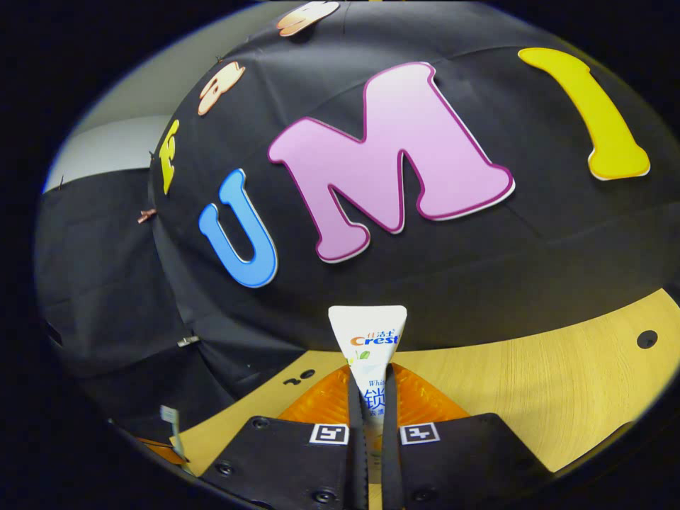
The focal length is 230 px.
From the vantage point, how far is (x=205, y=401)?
2.188ft

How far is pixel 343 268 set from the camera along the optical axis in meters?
0.45

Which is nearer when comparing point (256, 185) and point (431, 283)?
point (431, 283)

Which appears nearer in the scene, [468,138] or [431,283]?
[468,138]

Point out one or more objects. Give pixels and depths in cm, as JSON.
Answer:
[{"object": "toothpaste tube", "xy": [368, 347], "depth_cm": 12.0}]

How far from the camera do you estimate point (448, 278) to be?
340 millimetres

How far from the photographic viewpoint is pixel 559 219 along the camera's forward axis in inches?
7.89

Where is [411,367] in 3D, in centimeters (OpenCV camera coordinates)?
(15.5, 28.9, 44.0)

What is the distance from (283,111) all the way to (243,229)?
13.26 inches

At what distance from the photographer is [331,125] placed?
12.96 inches

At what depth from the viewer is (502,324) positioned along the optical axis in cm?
32.2

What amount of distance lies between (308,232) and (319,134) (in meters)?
0.21

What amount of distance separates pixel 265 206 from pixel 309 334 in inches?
17.23

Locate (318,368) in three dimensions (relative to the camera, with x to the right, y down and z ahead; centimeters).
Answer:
(-8.0, 40.7, 64.3)

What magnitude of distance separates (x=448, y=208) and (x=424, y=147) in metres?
0.11

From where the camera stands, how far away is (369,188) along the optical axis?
34.4cm

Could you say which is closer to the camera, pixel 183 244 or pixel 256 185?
pixel 256 185

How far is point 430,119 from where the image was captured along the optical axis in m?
0.25
